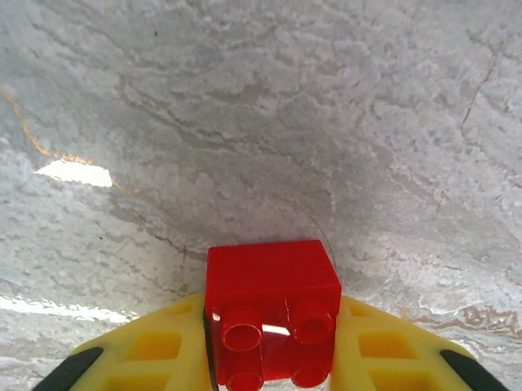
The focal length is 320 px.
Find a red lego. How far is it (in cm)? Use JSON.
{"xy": [272, 295], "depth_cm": 7.3}
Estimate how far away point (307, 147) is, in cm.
8.0
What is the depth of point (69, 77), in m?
0.07
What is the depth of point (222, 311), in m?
0.07
